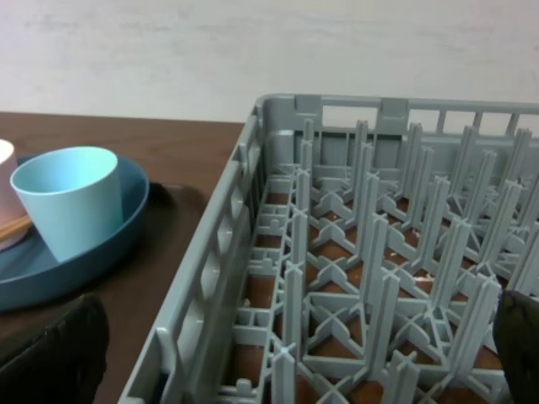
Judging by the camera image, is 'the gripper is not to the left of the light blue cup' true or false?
True.

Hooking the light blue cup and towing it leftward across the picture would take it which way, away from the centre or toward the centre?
Away from the centre.

